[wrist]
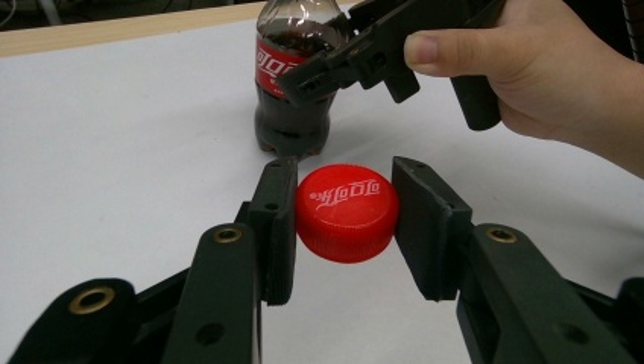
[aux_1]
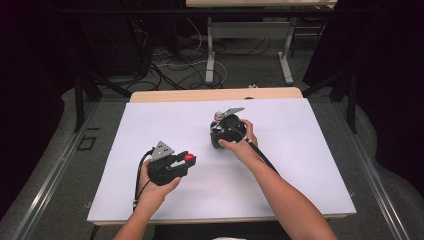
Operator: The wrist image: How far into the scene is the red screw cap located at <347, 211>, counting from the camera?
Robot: around 9.2 centimetres
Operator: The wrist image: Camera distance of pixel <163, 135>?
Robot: around 27.4 centimetres
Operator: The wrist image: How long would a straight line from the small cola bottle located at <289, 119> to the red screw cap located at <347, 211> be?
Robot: around 16.5 centimetres
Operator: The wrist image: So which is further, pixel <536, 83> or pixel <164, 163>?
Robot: pixel <164, 163>
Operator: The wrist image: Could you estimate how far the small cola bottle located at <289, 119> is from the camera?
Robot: around 24.5 centimetres
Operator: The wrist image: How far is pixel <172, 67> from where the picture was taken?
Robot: around 33.9 centimetres
